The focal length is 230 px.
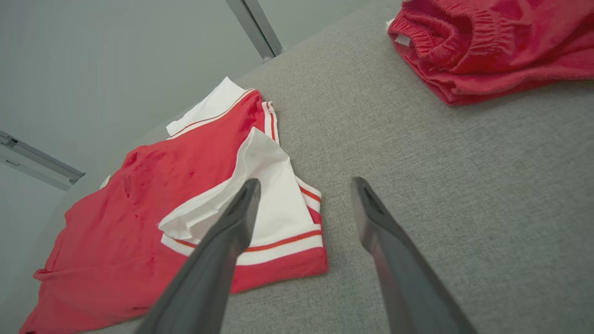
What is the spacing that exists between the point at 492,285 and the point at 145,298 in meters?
0.27

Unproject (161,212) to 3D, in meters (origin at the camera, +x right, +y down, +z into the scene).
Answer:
(-0.155, 0.053, 0.262)

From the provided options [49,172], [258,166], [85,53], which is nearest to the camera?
[258,166]

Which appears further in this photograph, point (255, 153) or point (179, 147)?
point (179, 147)

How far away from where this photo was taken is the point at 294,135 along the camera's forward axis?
0.24 meters

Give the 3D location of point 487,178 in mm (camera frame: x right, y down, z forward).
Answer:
(125, 8, 145)

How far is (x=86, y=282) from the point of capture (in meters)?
0.25

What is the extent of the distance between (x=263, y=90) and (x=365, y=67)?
14.4 centimetres

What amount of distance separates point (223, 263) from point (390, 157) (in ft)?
0.50

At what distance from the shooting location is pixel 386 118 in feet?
0.66

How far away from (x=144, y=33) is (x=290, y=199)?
2.415 ft

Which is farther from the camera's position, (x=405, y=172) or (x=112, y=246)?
(x=112, y=246)

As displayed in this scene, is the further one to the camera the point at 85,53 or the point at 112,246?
the point at 85,53

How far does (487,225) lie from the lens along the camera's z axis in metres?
0.13

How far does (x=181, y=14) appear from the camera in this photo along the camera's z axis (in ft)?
2.00

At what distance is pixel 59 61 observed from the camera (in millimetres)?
649

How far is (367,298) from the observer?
0.474 ft

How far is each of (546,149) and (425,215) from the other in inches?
3.38

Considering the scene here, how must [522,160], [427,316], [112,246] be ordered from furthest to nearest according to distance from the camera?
1. [112,246]
2. [522,160]
3. [427,316]

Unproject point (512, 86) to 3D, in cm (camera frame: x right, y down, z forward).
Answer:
(14.8, -5.5, 15.0)

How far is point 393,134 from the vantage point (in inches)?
7.50

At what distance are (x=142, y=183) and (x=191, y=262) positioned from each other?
28.6 centimetres

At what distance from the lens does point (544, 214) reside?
124mm
